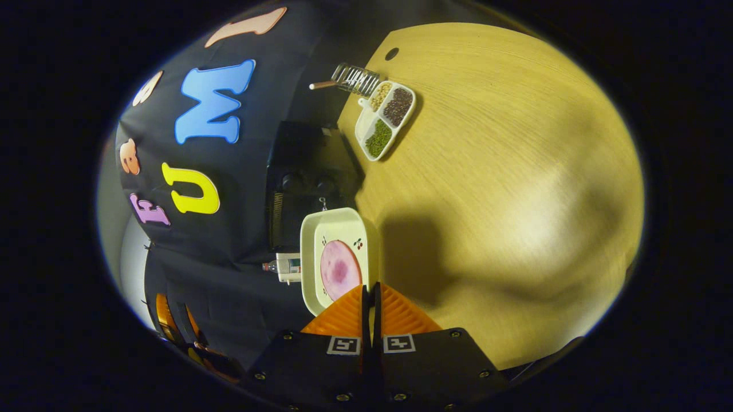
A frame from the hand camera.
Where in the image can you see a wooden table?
(x=504, y=171)

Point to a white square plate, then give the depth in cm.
(x=335, y=229), 19.9 centimeters

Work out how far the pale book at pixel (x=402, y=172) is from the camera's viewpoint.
The camera can't see the pale book from here.

